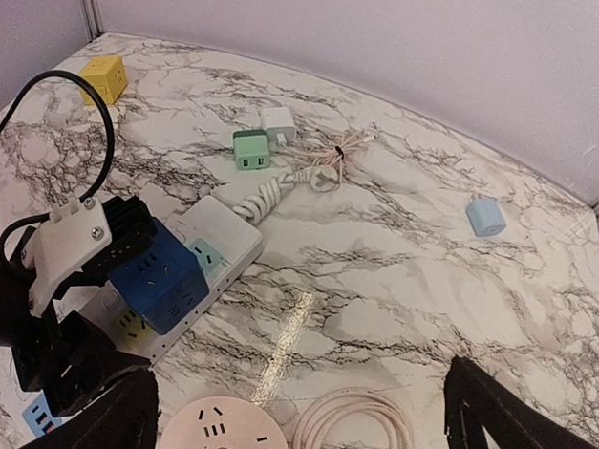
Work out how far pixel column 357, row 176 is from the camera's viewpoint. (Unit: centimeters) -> Estimated at 40.9 centimeters.
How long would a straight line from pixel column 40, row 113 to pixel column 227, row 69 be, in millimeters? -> ~342 millimeters
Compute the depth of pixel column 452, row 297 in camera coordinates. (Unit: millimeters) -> The depth is 330 millimeters.
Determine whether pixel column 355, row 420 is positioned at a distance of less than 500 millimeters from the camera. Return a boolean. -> true
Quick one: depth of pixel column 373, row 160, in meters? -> Around 0.427 meters.
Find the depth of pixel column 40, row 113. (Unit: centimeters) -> Looks like 42.0 centimeters.
